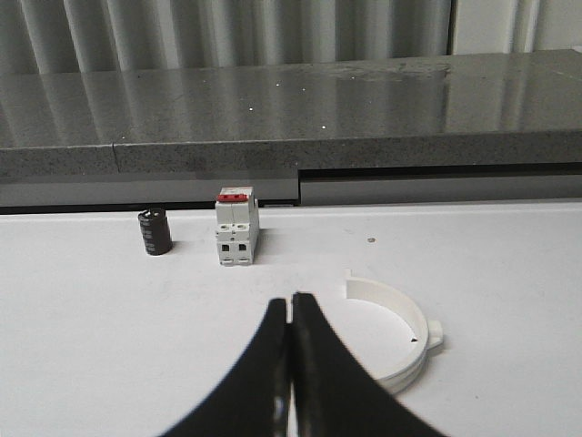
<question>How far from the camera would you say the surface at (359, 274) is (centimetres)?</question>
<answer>roughly 45.4 centimetres</answer>
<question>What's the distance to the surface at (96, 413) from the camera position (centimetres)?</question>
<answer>roughly 31.9 centimetres</answer>
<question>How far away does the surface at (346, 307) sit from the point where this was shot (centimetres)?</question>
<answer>roughly 40.9 centimetres</answer>
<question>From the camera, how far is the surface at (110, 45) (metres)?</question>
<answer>roughly 1.096 metres</answer>
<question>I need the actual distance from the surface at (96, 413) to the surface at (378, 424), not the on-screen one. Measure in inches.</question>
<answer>roughly 12.5 inches</answer>
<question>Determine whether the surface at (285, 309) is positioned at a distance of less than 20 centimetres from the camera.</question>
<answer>yes</answer>
